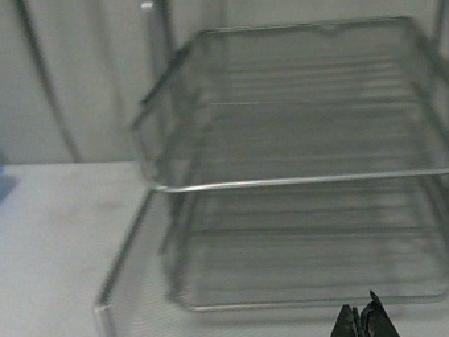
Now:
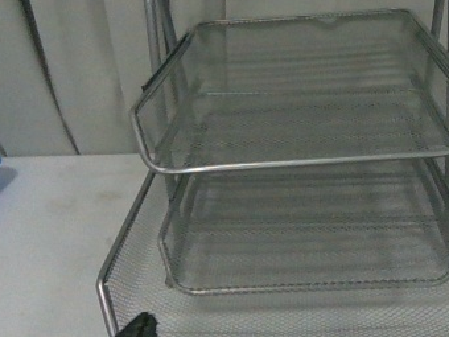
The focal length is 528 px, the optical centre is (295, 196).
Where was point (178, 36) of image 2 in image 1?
[179, 45]
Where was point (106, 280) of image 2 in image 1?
[106, 302]
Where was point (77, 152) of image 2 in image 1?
[77, 160]
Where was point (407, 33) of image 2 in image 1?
[409, 41]
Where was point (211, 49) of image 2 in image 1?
[212, 58]
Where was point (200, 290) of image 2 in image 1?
[202, 306]
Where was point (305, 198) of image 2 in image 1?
[307, 208]
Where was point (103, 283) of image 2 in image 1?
[104, 305]
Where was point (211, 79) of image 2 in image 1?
[212, 87]
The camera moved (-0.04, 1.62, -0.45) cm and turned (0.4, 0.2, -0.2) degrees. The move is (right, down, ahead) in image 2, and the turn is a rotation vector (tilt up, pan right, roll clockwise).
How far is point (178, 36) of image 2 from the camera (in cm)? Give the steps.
Match in image 1: (179, 45)
Lens distortion: small
Without the rotation = (179, 45) rotated by (-0.4, -0.2, 0.2) degrees = (178, 48)
Disparity in y = 48 - 36 = 12 px
Pixels from centre = 48 - 196 = -148 px
Depth = (focal length * move down - pixels from centre * move ahead) / disparity = (528 * 1.62 - (-148) * (-0.45)) / 12 = (855.36 - 66.6) / 12 = 788.76 / 12 = 65.7 cm
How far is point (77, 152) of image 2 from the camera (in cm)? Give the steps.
Match in image 1: (77, 160)
Lens distortion: small
Without the rotation = (77, 160) rotated by (-0.4, -0.2, 0.2) degrees = (75, 163)
Disparity in y = 163 - 152 = 11 px
Pixels from centre = 163 - 196 = -33 px
Depth = (focal length * move down - pixels from centre * move ahead) / disparity = (528 * 1.62 - (-33) * (-0.45)) / 11 = (855.36 - 14.85) / 11 = 840.51 / 11 = 76.4 cm
